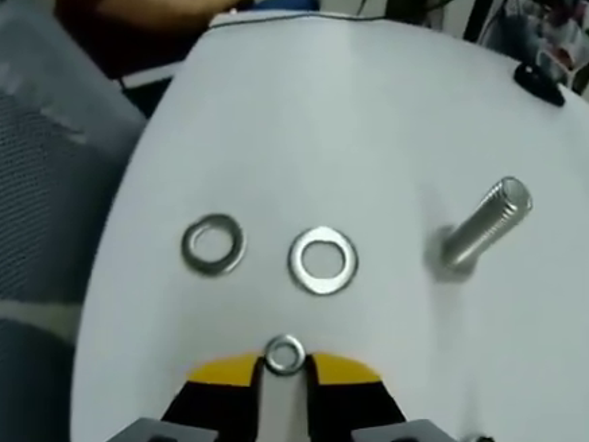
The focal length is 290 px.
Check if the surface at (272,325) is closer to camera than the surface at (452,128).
yes
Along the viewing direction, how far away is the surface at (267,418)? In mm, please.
106
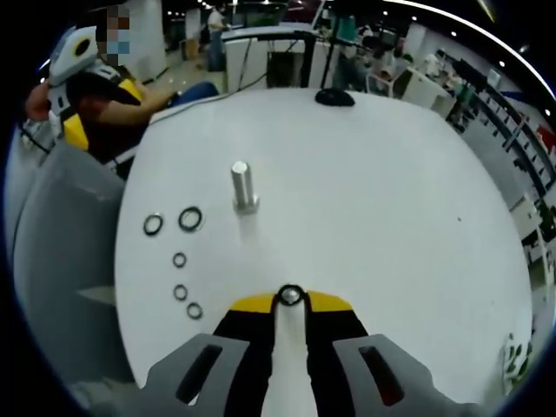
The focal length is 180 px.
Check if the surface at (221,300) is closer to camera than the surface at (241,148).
yes
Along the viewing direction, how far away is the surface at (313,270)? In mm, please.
191
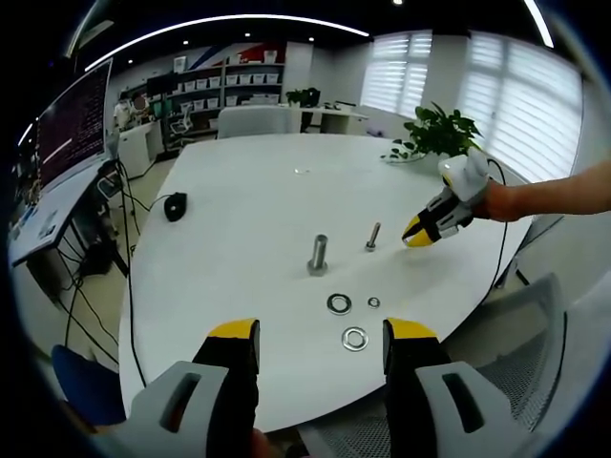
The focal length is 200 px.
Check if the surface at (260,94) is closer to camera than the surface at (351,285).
no
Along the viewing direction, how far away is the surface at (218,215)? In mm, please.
415
